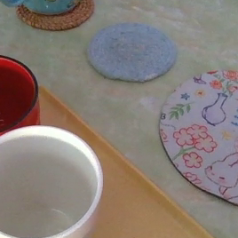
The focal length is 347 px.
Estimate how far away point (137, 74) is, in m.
0.401
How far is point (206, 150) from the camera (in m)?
0.347
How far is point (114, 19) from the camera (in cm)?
46.6
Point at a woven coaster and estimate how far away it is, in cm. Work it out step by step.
Position in the image: (58, 19)
Edges: (25, 22), (94, 5)
Span in the image = sqrt((94 - 25)**2 + (22 - 5)**2) = 71 px
Physical span ~ 10.0 cm
Distance = focal length * physical span / span in the image = 347 * 10.0 / 71 = 48.9 cm
